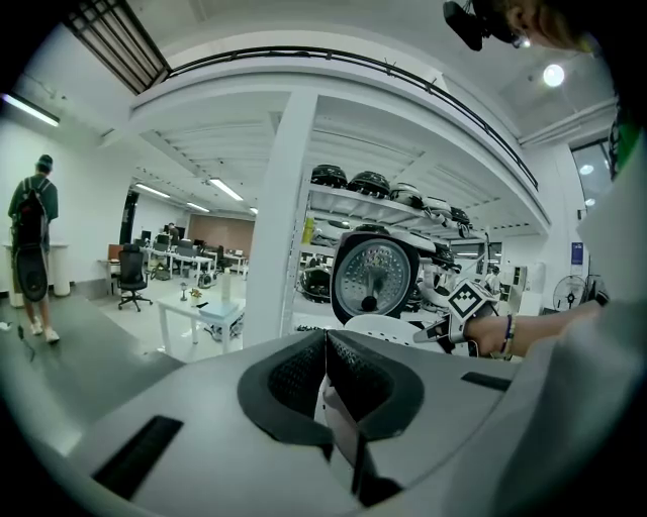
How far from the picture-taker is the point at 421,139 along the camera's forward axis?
1141 millimetres

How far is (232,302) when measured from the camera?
141.0 centimetres

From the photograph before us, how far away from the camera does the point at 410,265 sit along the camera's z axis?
0.416 m

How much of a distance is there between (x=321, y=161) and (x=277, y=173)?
179.8 centimetres

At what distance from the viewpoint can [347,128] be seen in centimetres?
148.6

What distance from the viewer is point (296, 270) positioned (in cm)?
102.4

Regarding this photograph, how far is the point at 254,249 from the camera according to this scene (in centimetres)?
86.9

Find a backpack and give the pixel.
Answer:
(32,242)

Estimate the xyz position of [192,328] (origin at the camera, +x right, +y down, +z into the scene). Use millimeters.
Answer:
(-1708, 925, 1560)

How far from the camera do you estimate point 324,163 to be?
2328mm

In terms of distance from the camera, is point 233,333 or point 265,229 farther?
point 233,333

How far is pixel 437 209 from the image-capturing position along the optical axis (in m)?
1.092

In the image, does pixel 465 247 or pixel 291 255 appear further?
pixel 465 247

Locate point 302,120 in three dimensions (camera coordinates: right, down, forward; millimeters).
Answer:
(-138, -976, 861)

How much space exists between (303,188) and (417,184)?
244.4 cm

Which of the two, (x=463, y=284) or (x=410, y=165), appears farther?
(x=410, y=165)

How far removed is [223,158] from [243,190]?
65.14 inches

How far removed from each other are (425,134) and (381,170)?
1.207 m
